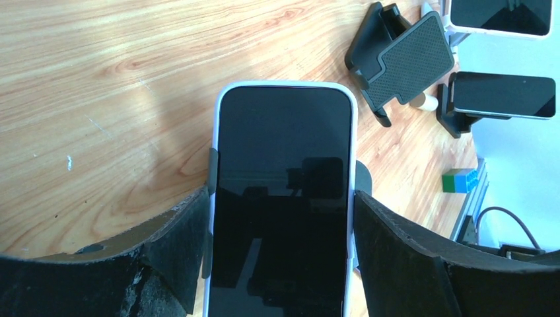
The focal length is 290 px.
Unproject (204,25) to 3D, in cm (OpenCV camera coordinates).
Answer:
(-5.5, -9.2, 19.3)

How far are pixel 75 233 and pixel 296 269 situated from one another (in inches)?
4.42

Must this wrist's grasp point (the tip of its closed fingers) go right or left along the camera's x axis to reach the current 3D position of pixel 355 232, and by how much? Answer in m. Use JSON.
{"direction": "right", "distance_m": 0.035}

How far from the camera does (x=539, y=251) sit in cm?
45.2

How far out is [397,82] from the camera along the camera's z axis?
0.29 m

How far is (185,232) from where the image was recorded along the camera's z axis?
0.336 ft

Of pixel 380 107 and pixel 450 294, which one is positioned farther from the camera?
pixel 380 107

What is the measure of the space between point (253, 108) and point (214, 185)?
1.72 inches

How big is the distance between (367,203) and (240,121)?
2.91 inches

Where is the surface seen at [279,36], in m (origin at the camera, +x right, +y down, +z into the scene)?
(-0.005, -0.106, 0.242)

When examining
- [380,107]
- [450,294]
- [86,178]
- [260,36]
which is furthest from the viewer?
[380,107]

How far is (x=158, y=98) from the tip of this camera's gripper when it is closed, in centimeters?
9.6

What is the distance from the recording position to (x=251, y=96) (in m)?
0.15

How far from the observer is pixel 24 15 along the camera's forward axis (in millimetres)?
131

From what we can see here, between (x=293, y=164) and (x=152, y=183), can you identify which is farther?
(x=152, y=183)

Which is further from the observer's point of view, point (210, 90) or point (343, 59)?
point (343, 59)

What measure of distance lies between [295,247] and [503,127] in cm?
74.0

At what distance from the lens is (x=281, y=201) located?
0.473ft

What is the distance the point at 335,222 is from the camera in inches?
5.63

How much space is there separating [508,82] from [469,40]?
214 mm

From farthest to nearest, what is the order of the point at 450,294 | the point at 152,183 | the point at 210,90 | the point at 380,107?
the point at 380,107
the point at 210,90
the point at 152,183
the point at 450,294

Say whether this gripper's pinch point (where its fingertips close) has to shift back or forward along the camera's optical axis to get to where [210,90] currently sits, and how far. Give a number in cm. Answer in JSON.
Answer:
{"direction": "forward", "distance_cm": 4.6}

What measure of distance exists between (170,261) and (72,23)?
0.443 ft

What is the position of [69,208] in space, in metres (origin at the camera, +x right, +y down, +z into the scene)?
(-0.107, 0.023, 0.140)

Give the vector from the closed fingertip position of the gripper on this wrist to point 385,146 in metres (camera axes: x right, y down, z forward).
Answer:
(0.131, -0.036, 0.217)

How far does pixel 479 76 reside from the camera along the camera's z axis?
0.47 metres

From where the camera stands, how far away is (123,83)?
0.16 meters
